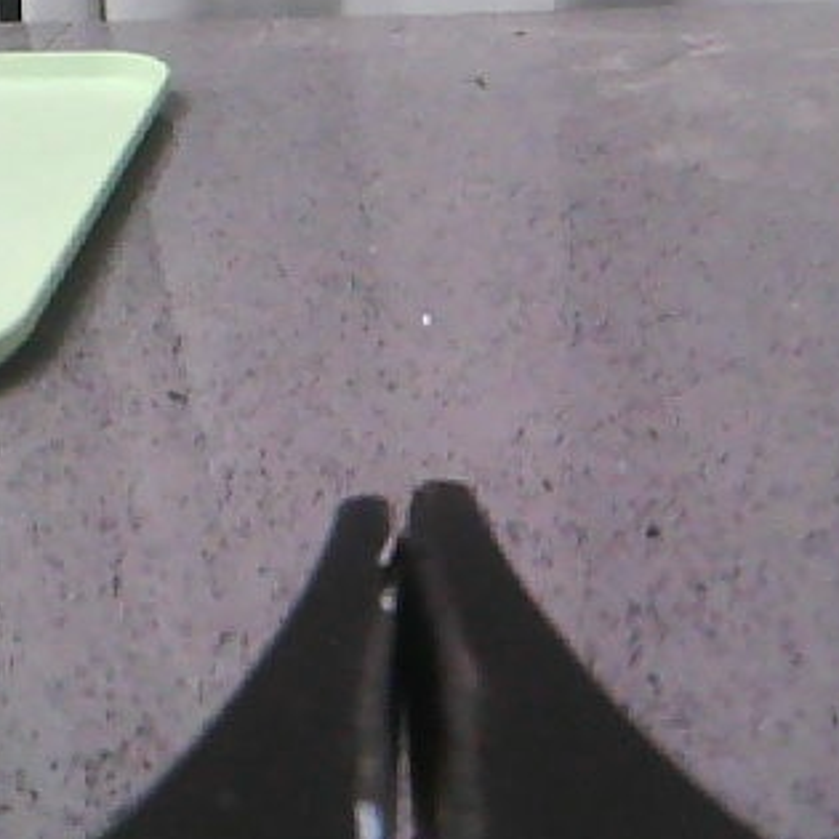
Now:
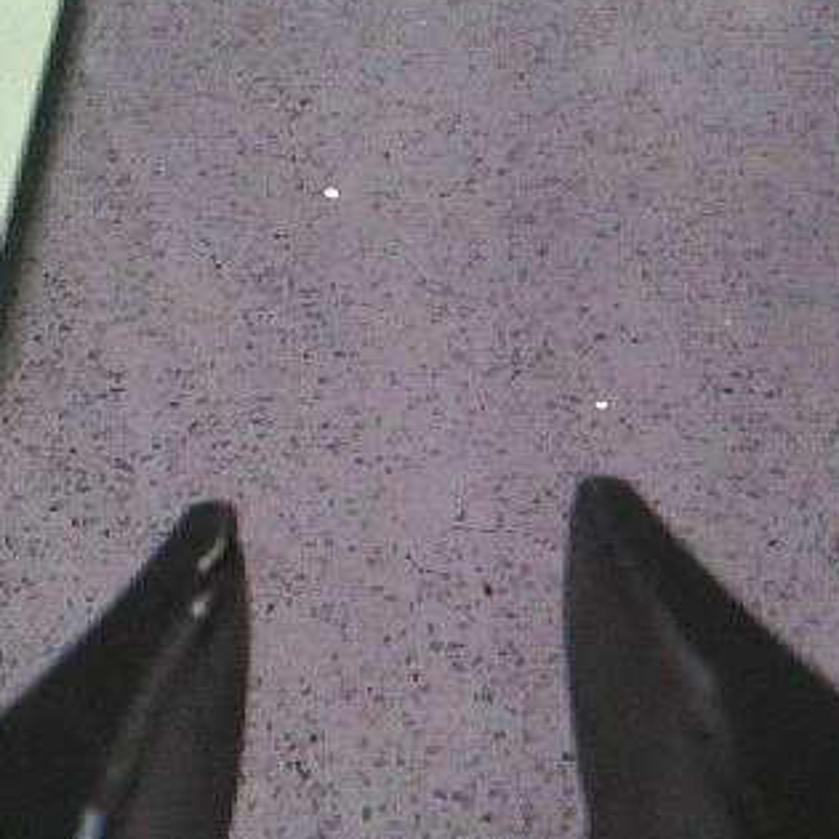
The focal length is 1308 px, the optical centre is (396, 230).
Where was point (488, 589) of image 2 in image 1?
[548, 485]
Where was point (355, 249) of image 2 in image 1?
[418, 262]
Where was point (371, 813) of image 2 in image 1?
hidden
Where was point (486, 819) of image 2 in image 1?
hidden
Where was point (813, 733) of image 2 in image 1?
on the gripper
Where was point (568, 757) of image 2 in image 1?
[636, 607]
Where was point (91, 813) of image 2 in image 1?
on the gripper
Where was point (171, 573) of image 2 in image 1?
on the gripper
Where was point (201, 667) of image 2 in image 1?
on the gripper
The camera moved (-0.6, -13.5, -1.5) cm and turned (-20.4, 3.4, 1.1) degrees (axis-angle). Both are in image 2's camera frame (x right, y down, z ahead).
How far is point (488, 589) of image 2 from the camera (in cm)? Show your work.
In image 1: (548, 485)
Lens distortion: small
Corrected for the turn = (548, 485) rotated by (20.4, -3.4, -1.1) degrees = (469, 12)
Parallax in y = 12 − 589 = -577 px
Pixels from centre = 12 − 230 = -218 px
Depth = (focal length × move down − pixels from centre × move ahead) ÷ parallax = (1308 × (-13.5) − (-218) × (-1.5)) ÷ (-577) = (-17658 − 327) ÷ (-577) = -17985 ÷ (-577) = 31.2 cm
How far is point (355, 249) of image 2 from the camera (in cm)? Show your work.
In image 1: (418, 262)
Lens distortion: small
Corrected for the turn = (418, 262) rotated by (20.4, -3.4, -1.1) degrees = (334, -220)
Parallax in y = -220 − 249 = -469 px
Pixels from centre = -220 − 230 = -450 px
Depth = (focal length × move down − pixels from centre × move ahead) ÷ parallax = (1308 × (-13.5) − (-450) × (-1.5)) ÷ (-469) = (-17658 − 675) ÷ (-469) = -18333 ÷ (-469) = 39.1 cm
